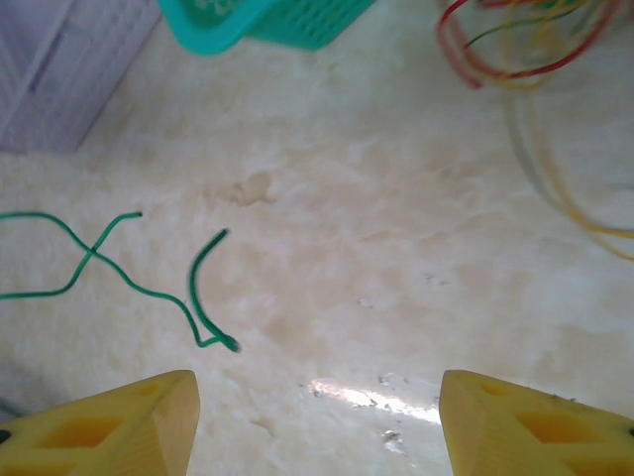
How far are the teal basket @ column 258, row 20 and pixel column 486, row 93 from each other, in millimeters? 139
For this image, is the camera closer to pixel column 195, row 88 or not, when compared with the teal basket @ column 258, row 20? No.
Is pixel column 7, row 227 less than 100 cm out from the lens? Yes.
